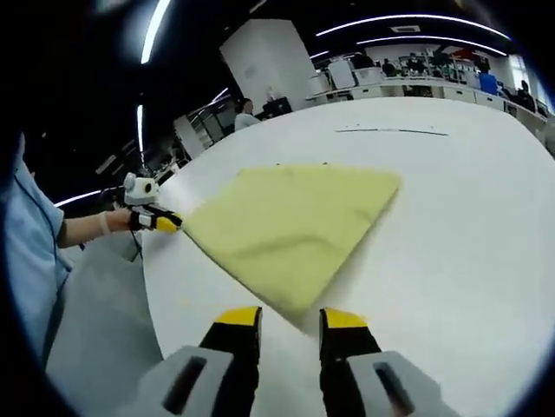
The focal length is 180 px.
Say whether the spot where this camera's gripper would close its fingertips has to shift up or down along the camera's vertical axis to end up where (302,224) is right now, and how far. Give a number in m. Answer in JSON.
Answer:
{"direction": "up", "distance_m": 0.052}

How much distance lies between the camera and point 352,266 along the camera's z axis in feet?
0.489

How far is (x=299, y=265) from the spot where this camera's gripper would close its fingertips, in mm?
39

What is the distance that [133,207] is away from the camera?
1.057ft

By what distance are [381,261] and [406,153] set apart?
0.722 feet

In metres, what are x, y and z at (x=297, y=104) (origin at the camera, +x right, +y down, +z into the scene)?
(0.155, -1.762, 2.370)

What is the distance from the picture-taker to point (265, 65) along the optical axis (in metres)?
2.047

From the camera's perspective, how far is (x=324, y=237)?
0.172 m

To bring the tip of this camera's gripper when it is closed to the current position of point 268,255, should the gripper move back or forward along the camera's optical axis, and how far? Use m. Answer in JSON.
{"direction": "forward", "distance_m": 0.060}

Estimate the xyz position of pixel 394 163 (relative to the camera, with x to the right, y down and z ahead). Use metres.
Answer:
(0.166, -0.089, 0.240)

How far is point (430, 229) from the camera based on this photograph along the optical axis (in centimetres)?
13.8

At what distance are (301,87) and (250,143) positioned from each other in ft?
8.007

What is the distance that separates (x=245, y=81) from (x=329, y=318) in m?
3.484

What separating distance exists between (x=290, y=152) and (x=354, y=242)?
0.345 m

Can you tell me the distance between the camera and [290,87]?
7.377 feet

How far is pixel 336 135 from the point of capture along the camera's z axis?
1.370 ft

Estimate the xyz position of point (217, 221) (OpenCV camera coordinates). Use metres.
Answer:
(-0.117, -0.001, 0.295)

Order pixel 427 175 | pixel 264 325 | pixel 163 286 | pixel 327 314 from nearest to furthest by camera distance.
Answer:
1. pixel 327 314
2. pixel 264 325
3. pixel 427 175
4. pixel 163 286

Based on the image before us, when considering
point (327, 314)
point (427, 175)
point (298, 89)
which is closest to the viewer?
point (327, 314)

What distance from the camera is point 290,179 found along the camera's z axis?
0.291m

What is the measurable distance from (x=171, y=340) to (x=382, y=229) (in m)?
0.270

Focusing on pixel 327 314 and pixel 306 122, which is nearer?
pixel 327 314

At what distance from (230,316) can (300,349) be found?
0.059m

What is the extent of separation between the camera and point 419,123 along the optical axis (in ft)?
1.027

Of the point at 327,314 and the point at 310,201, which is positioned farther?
the point at 310,201

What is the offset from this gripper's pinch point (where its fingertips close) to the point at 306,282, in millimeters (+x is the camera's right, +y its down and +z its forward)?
(5, -4, 21)
